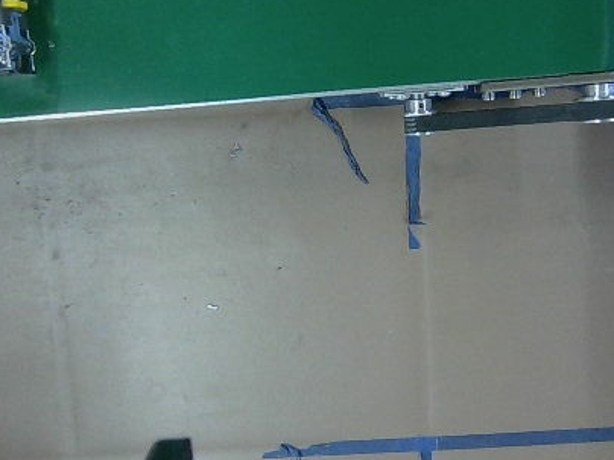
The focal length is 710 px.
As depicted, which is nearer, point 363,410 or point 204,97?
point 204,97

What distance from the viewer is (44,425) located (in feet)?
1.677

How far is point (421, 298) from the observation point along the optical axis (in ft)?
1.561

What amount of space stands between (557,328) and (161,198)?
0.918 ft

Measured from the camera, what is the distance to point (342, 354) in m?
0.486

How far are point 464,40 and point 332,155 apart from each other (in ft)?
0.406

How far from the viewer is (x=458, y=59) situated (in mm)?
379

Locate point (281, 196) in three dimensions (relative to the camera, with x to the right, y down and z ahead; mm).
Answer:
(-17, -22, 472)

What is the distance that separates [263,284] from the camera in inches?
19.00

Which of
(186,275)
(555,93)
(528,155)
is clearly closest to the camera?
(555,93)

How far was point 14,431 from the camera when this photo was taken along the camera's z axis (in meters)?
0.514

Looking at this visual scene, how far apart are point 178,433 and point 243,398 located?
0.053 metres

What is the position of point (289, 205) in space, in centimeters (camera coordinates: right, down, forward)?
(-1.2, -1.6, 47.2)

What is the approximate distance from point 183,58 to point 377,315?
0.692ft

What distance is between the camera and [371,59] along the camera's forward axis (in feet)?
1.259

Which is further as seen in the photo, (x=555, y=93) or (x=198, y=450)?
(x=198, y=450)

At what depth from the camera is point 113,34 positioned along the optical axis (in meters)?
0.395

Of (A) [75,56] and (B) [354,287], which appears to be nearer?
(A) [75,56]

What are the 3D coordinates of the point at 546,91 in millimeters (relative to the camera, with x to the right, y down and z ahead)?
(133, -77, 382)

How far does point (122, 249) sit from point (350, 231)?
15.4cm

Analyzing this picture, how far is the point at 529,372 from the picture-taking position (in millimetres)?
478

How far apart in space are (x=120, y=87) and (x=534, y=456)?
0.363 meters

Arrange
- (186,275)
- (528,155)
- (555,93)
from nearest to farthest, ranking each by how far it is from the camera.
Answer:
(555,93), (528,155), (186,275)
